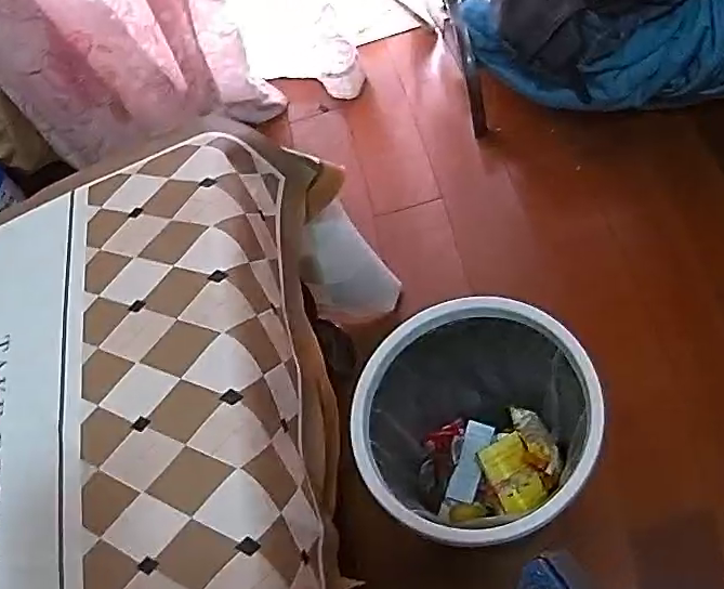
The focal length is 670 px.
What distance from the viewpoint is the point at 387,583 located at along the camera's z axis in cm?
81.7

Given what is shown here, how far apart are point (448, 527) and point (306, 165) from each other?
1.479 ft

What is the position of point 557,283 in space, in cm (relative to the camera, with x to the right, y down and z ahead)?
(29.7, -2.1, 98.3)

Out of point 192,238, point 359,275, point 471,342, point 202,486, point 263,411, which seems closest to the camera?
point 202,486

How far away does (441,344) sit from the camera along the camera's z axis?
0.72 metres

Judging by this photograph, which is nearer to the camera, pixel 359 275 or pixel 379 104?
pixel 359 275

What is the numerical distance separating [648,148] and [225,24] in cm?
77.4

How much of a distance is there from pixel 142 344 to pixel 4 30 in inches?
28.40

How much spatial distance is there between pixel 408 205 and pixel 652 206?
41.1 cm

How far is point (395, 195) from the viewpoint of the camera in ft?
3.78

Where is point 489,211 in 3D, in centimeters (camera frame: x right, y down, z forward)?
(21.1, -13.6, 108.2)

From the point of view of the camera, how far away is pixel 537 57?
1.00 m

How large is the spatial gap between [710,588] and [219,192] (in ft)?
2.45

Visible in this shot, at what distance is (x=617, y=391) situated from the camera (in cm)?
87.4

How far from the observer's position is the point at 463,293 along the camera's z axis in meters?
1.02

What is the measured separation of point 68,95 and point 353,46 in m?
0.55

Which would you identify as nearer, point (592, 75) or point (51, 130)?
point (592, 75)

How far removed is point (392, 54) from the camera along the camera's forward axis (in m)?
1.36

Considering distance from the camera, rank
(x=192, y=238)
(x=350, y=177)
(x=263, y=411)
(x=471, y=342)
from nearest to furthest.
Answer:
(x=263, y=411) < (x=192, y=238) < (x=471, y=342) < (x=350, y=177)

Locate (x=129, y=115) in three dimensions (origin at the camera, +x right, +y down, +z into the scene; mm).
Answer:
(-436, -356, 1209)

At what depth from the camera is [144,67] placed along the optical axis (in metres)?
1.15

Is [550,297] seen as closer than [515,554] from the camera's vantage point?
No

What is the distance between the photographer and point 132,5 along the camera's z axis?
1071 millimetres
